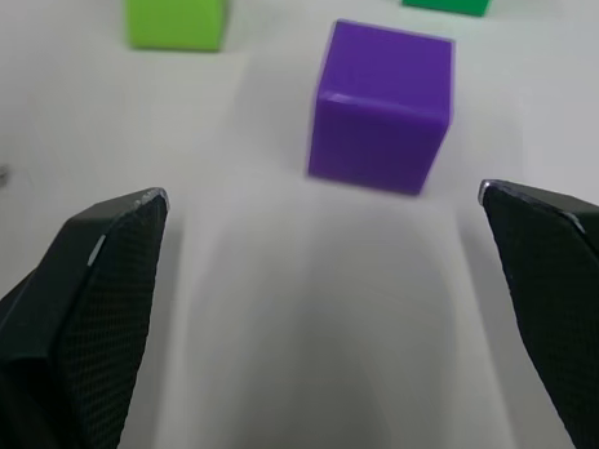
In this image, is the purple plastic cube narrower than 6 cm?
Yes

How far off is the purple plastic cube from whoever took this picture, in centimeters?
10.8 cm, roughly.

